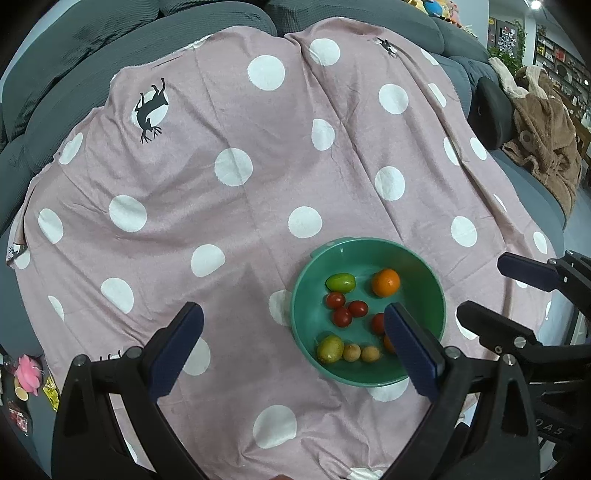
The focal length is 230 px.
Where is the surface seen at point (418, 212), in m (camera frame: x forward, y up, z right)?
(0.412, 0.059, 0.251)

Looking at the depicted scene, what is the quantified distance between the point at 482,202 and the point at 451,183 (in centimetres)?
9.4

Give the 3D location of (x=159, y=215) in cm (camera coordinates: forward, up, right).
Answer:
(32.7, 4.3, -22.7)

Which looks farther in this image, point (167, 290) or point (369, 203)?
point (369, 203)

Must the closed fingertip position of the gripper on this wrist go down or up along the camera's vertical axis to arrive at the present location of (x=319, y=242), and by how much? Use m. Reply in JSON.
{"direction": "up", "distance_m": 0.032}

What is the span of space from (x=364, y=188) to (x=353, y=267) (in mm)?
182

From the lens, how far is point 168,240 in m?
0.36

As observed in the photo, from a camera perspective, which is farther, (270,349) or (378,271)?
(378,271)

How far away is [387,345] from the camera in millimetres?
272

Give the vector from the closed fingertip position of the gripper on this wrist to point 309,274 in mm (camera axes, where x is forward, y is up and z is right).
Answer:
(177, -10, 19)

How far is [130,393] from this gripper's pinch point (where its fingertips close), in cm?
10.2

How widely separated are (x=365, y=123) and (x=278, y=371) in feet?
1.54

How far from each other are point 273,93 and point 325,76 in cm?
13.2

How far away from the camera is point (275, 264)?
0.39 metres

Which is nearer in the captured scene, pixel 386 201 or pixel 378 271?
pixel 378 271

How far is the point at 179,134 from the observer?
288mm

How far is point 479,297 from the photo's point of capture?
1.005 feet

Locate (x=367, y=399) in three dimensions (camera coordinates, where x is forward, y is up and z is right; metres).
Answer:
(0.242, -0.216, 0.098)

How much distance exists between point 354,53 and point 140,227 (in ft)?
1.74

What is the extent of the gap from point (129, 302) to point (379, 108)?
614 millimetres

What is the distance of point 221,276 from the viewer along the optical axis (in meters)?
0.37

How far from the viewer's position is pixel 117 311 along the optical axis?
307mm

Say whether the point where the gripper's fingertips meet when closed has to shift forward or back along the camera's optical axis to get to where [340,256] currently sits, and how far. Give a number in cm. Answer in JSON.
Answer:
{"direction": "forward", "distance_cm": 20.2}

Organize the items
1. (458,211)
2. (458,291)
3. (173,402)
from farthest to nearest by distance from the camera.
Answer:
(458,211), (458,291), (173,402)

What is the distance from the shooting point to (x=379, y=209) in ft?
1.43

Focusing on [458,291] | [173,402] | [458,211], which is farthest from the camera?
[458,211]

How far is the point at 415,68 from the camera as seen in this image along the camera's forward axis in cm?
37.1
